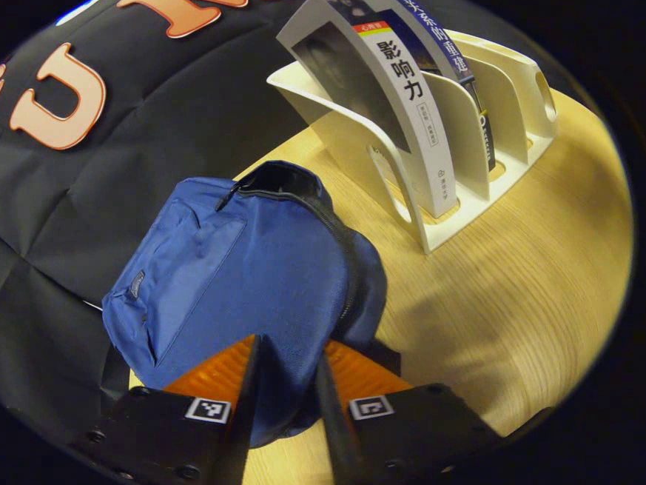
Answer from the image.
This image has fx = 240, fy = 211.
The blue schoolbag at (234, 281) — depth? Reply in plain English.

Along the camera's viewing axis, the blue schoolbag at (234, 281) is 7.7 inches out.

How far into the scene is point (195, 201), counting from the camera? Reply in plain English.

The range from the camera to point (195, 201) is 12.5 inches.

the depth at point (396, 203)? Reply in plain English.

The distance from the camera to point (396, 203) is 8.9 inches.

